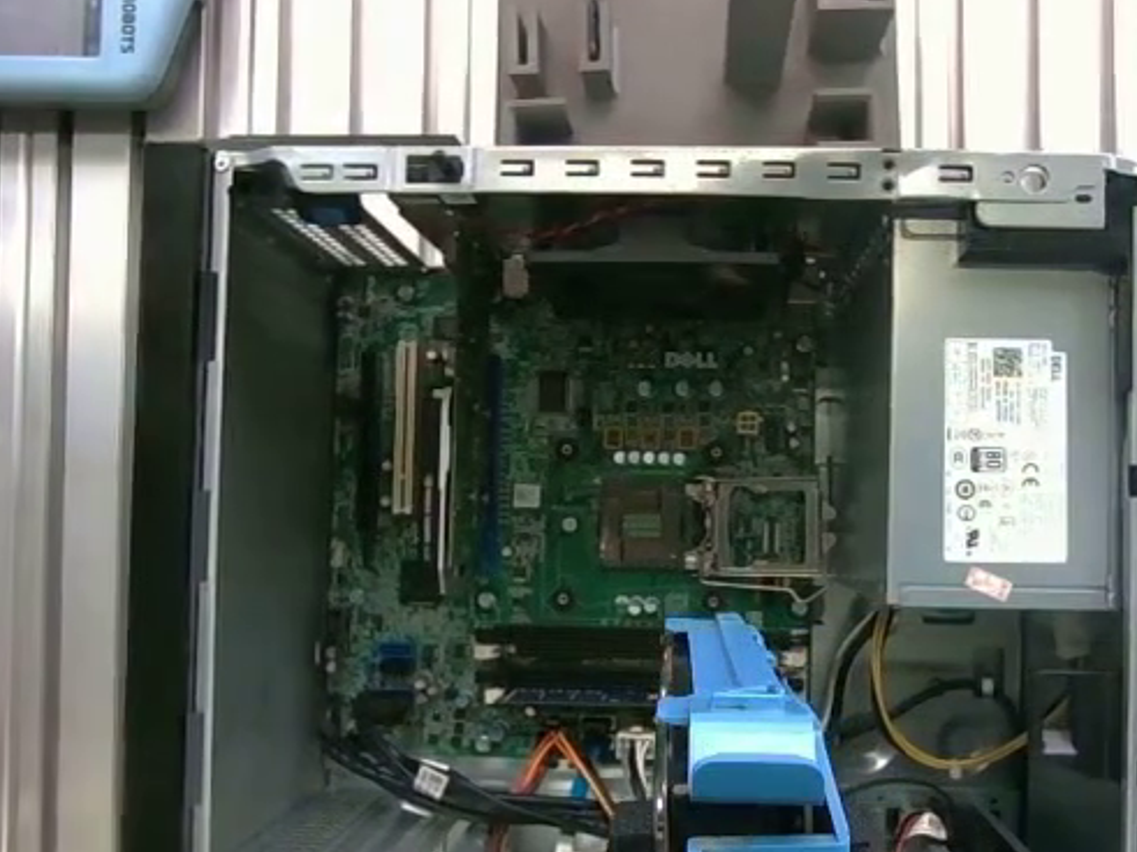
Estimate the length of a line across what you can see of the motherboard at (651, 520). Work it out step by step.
Physical size: about 24.4 cm
Endpoints: (334, 510), (822, 526)
Apparent size = sqrt((822 - 334)^2 + (526 - 510)^2) = 488 px
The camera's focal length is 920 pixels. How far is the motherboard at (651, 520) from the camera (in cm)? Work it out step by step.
Depth = focal length * physical size / apparent size = 920 * 24.4 / 488 = 46.0 cm
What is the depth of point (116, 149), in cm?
49.2
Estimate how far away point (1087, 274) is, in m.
0.32
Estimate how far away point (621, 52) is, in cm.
48.0
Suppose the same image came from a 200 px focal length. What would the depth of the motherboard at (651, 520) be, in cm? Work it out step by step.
Depth = focal length * physical size / apparent size = 200 * 24.4 / 488 = 10.0 cm
